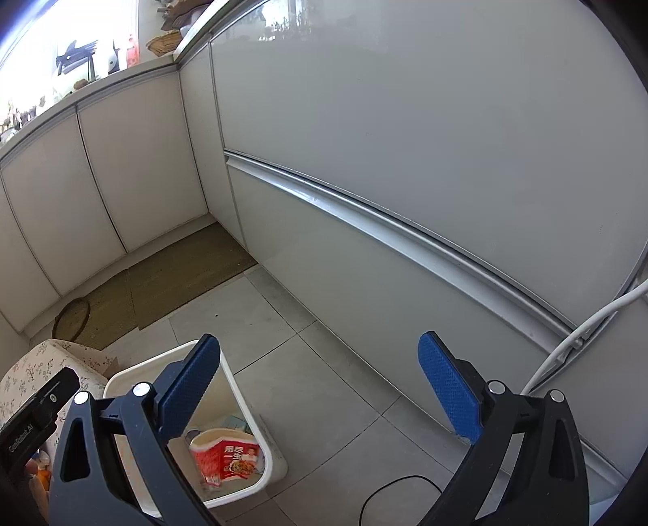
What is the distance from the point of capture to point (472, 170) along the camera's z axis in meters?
0.162

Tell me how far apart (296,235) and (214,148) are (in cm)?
39.0

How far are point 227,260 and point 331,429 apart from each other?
0.661 m

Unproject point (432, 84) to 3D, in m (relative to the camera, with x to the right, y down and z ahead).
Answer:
(0.092, -0.149, 0.147)

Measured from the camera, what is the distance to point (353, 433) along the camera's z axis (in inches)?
17.14

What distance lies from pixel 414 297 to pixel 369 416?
33.7cm

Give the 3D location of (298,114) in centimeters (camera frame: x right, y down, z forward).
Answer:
(-2.7, -20.4, 28.7)

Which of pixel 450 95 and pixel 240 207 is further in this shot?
pixel 240 207

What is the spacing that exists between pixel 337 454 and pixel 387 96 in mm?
581

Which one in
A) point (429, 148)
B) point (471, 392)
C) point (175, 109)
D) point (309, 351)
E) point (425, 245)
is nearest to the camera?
point (471, 392)

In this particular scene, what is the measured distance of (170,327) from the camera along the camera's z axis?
25.38 inches

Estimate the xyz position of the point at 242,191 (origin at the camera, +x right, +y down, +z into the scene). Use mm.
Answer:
(-186, -183, 565)

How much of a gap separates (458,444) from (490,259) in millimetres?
463

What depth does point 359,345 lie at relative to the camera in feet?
1.501

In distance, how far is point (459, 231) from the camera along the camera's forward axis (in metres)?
0.199

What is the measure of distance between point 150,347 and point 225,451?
0.439 m

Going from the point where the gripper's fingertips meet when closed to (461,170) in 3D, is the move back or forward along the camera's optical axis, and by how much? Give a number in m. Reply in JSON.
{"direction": "forward", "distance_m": 0.041}

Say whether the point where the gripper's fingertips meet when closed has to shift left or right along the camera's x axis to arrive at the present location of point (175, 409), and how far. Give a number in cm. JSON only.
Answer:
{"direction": "left", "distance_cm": 4.6}

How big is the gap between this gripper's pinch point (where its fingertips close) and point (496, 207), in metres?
0.168

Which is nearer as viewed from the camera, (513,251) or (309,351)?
(513,251)

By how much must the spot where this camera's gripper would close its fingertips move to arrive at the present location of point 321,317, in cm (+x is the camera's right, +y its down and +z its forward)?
(0.4, 7.2, 40.8)

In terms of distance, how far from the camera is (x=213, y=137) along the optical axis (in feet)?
1.854

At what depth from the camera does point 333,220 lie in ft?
1.108

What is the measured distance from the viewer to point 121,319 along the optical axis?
0.658 metres

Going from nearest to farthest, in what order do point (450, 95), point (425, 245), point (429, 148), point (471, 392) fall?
point (471, 392), point (450, 95), point (429, 148), point (425, 245)

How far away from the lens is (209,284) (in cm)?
77.4
